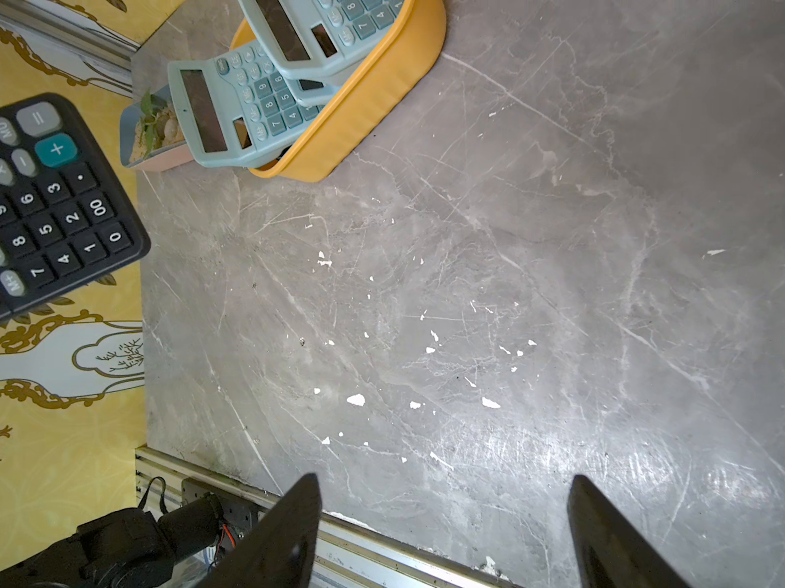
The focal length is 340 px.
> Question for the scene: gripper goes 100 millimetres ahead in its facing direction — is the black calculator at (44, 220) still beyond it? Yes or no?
Yes
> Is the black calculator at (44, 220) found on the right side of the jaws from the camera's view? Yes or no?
No
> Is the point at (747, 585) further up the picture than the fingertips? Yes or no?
No
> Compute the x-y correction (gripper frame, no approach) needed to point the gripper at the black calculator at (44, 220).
Left: 271 millimetres, then up: 30 millimetres
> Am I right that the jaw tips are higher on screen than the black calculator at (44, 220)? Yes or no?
No
